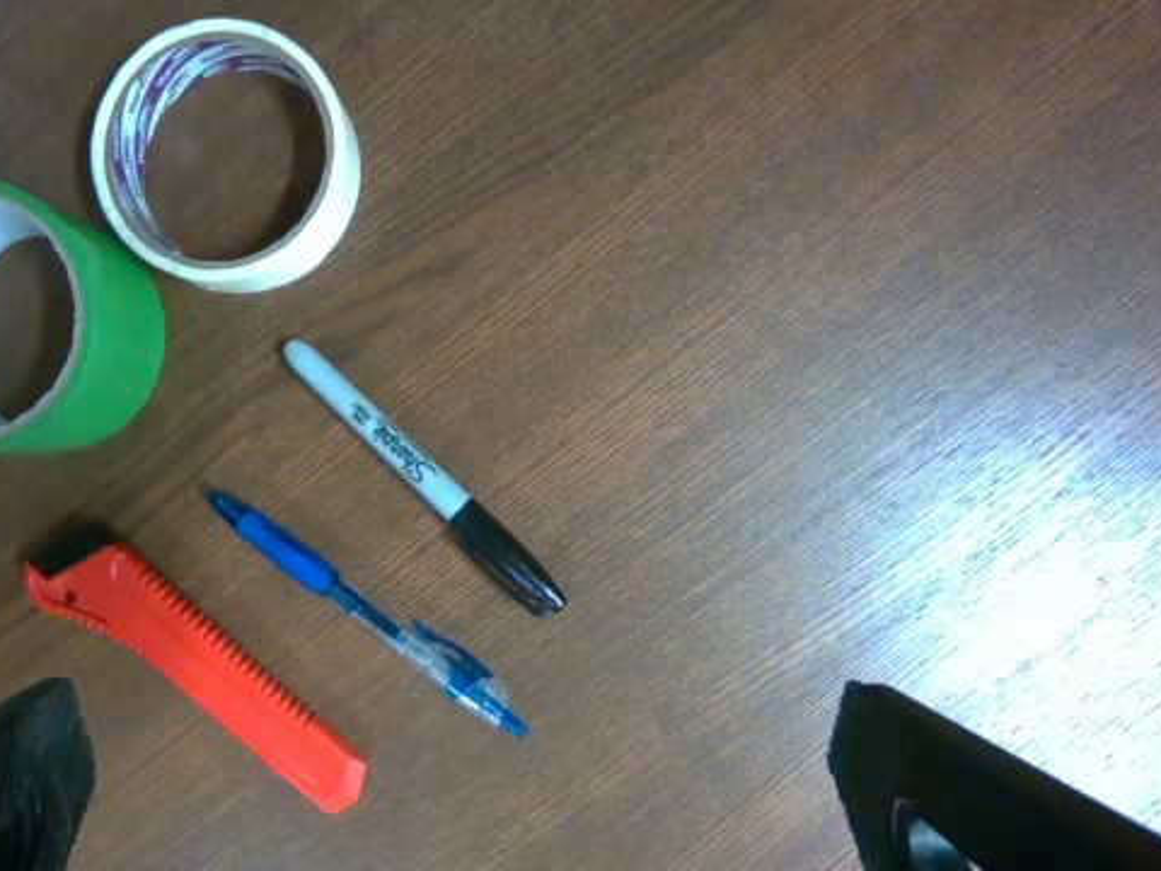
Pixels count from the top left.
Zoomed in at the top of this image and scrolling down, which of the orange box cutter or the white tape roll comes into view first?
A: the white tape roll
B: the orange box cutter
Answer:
A: the white tape roll
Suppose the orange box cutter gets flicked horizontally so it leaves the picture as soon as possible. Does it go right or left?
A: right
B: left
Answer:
B: left
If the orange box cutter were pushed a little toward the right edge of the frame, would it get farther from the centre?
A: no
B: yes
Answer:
A: no
